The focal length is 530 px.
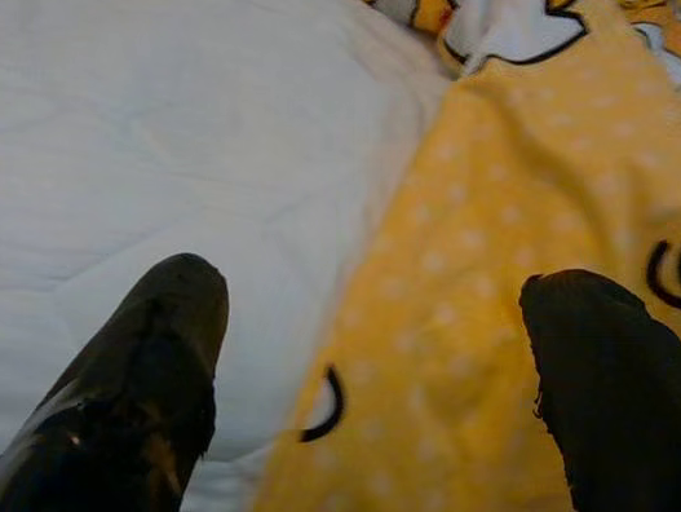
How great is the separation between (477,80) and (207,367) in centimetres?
28.2

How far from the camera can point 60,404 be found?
0.061m

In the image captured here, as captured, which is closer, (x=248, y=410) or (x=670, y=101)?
(x=248, y=410)

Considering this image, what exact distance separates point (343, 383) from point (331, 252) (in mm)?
64

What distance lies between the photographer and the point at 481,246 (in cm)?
27.4

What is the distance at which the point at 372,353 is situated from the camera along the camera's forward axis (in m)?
0.249

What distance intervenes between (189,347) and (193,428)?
0.011 metres

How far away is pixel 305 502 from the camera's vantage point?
0.243m

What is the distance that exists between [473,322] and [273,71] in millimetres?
242

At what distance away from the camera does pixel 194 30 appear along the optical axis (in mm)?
415

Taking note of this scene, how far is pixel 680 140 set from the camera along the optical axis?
286mm

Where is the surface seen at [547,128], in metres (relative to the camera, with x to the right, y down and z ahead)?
(0.114, -0.070, 0.288)

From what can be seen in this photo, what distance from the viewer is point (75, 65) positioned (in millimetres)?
355

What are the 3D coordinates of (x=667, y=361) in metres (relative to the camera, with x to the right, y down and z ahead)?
(0.043, 0.014, 0.070)

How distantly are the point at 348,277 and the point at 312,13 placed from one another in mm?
315

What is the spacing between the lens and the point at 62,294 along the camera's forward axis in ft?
0.804

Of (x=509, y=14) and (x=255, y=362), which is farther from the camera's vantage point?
(x=509, y=14)

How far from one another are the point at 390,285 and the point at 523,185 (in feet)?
0.308

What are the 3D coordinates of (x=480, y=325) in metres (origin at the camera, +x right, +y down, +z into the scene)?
(0.068, 0.034, 0.259)

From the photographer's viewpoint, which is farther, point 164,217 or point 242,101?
point 242,101

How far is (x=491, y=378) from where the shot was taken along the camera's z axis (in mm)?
255
